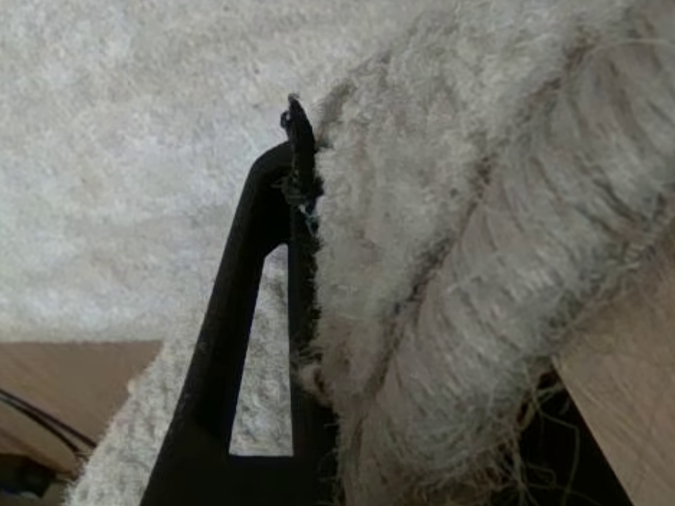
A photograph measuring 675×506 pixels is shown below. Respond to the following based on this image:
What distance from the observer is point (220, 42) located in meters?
0.385

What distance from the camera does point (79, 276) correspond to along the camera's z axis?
2.088 ft

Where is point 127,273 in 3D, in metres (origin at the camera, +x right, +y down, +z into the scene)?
(-0.138, 0.013, 0.602)

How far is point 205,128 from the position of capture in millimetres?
439

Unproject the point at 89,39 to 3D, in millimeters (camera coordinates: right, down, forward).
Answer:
(-113, -97, 417)

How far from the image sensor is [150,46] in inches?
15.92

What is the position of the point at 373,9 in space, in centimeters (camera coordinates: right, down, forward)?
(1.2, -8.8, 34.0)

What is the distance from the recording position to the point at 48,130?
0.494 meters

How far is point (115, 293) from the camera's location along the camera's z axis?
634mm

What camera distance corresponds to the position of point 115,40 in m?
0.411

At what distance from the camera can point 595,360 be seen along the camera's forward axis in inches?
18.87

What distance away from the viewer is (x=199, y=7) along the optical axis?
0.373 m
